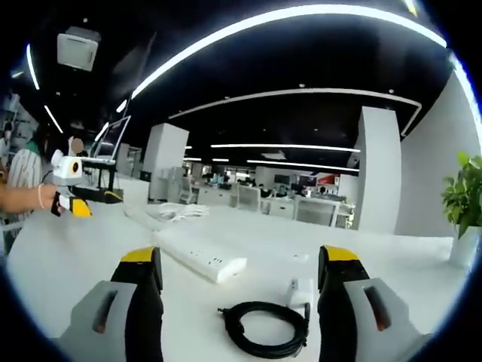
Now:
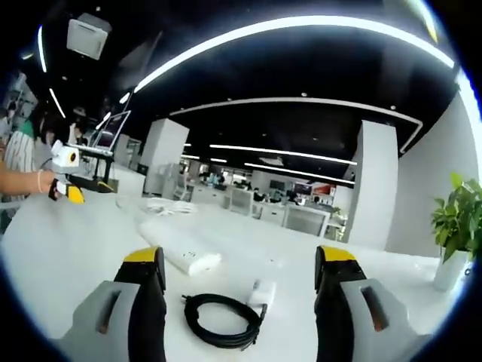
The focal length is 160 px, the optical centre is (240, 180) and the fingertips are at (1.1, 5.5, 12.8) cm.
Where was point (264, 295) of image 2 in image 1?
[305, 294]
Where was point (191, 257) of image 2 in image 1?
[218, 264]
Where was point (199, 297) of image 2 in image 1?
[238, 308]
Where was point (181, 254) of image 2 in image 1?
[206, 262]
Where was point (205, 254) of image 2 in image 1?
[232, 259]
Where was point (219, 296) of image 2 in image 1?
[258, 303]
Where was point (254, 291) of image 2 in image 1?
[293, 291]
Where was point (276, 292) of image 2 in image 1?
[314, 289]
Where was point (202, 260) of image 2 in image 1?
[230, 266]
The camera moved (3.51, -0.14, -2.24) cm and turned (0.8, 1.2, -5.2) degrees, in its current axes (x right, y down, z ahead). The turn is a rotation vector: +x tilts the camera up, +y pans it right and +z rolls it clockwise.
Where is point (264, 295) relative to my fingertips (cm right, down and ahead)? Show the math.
Match in image 1: (305, 294)
Lens distortion: too large to triangulate
Depth by eye ≈ 17.7 cm
Right of the camera ≈ 3.4 cm
Down from the camera ≈ 16.0 cm
Offset = (right, down, depth) - fingertips = (3.4, 16.0, 17.7) - (1.1, 5.5, 12.8) = (2.3, 10.5, 4.9) cm
If I closed now, would that point be between the fingertips? no
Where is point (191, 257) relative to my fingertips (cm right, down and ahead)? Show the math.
Match in image 1: (218, 264)
Lens distortion: too large to triangulate
Depth by eye ≈ 26.1 cm
Right of the camera ≈ -9.0 cm
Down from the camera ≈ 14.3 cm
Offset = (right, down, depth) - fingertips = (-9.0, 14.3, 26.1) - (1.1, 5.5, 12.8) = (-10.1, 8.8, 13.3) cm
If I closed now, would that point be between the fingertips? no
